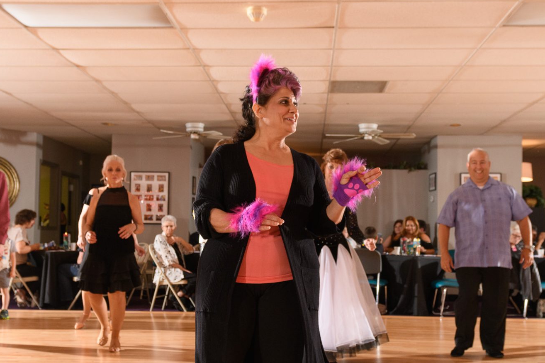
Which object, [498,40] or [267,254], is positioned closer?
[267,254]

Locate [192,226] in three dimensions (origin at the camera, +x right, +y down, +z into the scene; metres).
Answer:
(-1.64, 0.92, 14.25)

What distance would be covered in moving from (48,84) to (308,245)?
22.7ft

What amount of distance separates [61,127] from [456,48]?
307 inches

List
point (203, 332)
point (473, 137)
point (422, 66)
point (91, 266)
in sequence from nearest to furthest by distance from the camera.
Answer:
point (203, 332) < point (91, 266) < point (422, 66) < point (473, 137)

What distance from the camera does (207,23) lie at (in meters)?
5.99

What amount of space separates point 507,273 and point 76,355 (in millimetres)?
3401

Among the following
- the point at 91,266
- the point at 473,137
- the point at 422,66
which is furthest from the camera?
the point at 473,137

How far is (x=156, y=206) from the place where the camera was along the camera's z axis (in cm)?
1348

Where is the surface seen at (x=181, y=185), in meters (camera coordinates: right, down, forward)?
(-1.77, 0.09, 13.54)

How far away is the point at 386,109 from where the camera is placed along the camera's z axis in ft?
33.3

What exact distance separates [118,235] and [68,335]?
154cm

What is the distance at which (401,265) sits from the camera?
900cm

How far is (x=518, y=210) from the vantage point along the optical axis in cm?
553

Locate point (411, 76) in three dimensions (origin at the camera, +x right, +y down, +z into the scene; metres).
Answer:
(1.57, -1.18, 7.93)

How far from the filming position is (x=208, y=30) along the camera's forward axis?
6.19 meters

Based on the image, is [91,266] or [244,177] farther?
[91,266]

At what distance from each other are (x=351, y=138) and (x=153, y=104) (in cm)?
368

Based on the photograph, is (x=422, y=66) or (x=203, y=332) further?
(x=422, y=66)

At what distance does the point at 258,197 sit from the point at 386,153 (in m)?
14.2

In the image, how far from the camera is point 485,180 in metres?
5.57

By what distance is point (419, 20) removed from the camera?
19.1 ft

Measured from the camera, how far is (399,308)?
8858 mm
